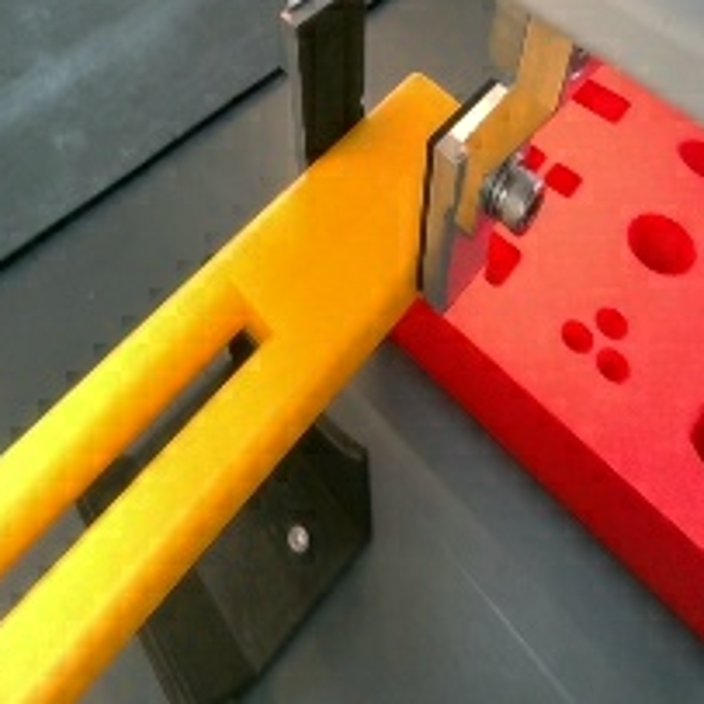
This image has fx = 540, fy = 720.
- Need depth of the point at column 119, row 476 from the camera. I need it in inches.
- Around 11.6 inches.
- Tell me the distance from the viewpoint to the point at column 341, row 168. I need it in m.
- Around 0.152 metres.
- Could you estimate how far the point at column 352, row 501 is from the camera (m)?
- Around 0.269 metres.
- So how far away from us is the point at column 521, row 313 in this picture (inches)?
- Around 11.2 inches.
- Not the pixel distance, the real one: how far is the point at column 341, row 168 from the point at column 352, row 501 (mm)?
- Around 150 millimetres.
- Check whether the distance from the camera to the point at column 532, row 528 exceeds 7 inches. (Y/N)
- Y.
